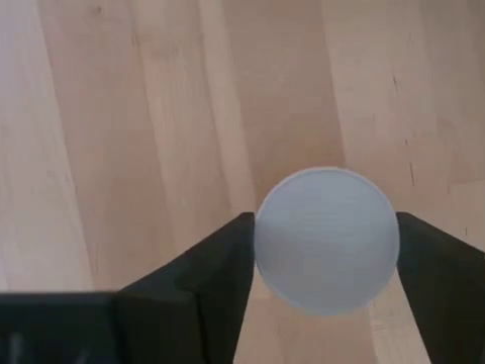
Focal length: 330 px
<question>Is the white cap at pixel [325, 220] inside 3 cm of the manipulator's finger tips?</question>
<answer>Yes.</answer>
